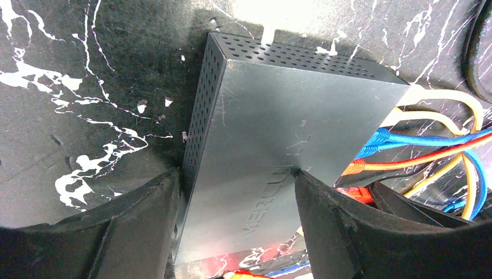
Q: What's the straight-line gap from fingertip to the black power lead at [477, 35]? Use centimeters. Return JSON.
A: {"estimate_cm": 16.0}
